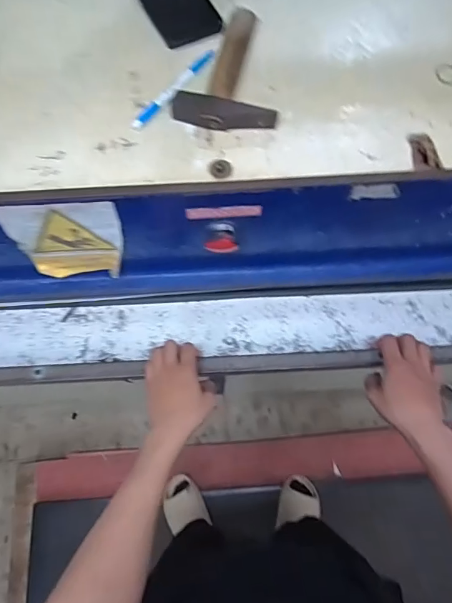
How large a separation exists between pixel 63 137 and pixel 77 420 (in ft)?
4.434

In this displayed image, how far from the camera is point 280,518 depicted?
1.320 m

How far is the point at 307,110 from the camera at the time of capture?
1.583ft

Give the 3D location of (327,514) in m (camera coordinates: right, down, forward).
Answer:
(0.358, 0.755, 1.599)

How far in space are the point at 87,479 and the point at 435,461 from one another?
1193 mm

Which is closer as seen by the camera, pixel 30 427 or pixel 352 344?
pixel 352 344

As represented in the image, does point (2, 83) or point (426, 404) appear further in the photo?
point (426, 404)

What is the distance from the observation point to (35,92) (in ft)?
1.619

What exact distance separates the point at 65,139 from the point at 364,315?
0.495 m

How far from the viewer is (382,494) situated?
1.514 meters

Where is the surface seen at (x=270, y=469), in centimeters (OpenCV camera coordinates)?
(13.6, 52.7, 140.2)

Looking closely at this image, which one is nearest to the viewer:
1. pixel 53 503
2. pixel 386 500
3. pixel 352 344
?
pixel 352 344

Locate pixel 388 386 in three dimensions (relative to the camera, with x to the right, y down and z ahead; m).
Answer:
(0.210, 0.110, 0.582)

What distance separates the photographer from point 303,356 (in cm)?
63.2

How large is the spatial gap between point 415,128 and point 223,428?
130.4 cm

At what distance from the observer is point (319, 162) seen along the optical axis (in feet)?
1.502

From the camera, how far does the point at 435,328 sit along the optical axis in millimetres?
691

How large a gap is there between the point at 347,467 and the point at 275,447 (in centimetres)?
23.6

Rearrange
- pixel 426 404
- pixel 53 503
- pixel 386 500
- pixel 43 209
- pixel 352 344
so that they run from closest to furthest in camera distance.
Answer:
pixel 43 209 < pixel 426 404 < pixel 352 344 < pixel 53 503 < pixel 386 500

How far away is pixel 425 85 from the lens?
0.495m

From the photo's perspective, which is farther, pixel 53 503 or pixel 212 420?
pixel 212 420

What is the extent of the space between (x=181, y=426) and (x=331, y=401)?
1153mm

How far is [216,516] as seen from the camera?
1.338 meters
